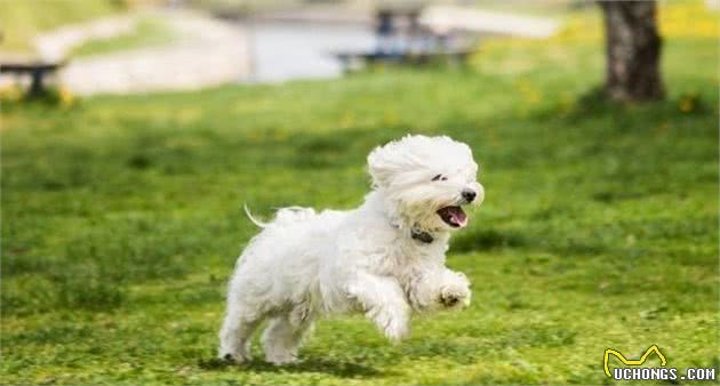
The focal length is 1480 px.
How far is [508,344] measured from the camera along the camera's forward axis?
355 inches

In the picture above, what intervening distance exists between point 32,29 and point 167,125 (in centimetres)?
2149

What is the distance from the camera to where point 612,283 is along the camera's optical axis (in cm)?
1166

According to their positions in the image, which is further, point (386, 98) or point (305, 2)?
point (305, 2)

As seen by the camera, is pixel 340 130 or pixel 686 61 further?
pixel 686 61

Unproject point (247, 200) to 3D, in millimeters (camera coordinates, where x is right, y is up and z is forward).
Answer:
(-1272, -84, 16734)

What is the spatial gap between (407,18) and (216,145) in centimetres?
2179

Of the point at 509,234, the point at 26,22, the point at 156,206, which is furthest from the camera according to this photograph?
the point at 26,22

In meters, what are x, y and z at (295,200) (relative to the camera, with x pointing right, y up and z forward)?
(-0.72, -0.08, 16.47)

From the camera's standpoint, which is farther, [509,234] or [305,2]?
[305,2]

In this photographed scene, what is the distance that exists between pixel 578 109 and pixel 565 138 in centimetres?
246

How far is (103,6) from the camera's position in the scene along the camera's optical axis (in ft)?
188

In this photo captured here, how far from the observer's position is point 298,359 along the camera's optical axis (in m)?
9.14

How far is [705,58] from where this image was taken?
29.7m

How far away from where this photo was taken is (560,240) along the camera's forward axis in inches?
535

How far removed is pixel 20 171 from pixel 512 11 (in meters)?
46.5

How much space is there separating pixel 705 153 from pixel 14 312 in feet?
31.3

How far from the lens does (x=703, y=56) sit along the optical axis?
30.1 metres

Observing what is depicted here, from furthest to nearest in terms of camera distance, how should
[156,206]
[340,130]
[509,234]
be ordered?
[340,130] → [156,206] → [509,234]

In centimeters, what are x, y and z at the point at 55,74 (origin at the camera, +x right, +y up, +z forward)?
(-662, 257, 3219)

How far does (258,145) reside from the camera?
22.1 metres

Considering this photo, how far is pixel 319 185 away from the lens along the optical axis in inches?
696

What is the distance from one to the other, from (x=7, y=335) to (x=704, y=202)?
24.2 ft
